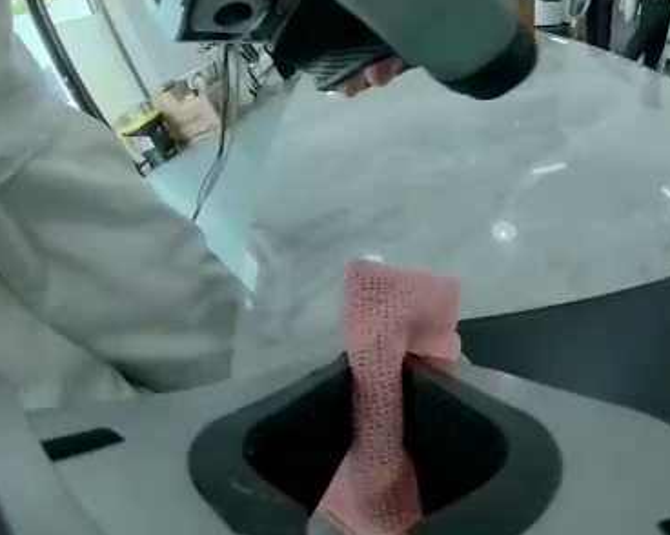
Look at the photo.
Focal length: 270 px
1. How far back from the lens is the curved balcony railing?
I'd need a view that shows the curved balcony railing, and this one doesn't.
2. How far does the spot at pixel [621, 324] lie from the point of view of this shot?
0.103 m, roughly.
